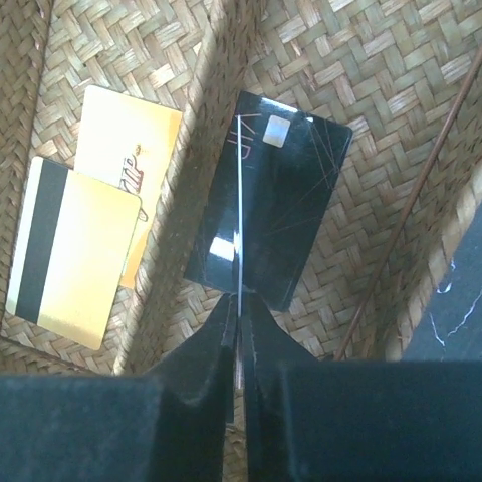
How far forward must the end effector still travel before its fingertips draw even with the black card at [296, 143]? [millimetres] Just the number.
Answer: 62
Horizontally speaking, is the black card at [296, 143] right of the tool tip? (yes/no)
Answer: yes
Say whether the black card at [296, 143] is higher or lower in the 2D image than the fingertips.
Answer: higher
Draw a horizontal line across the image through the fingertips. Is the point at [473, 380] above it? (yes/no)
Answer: no
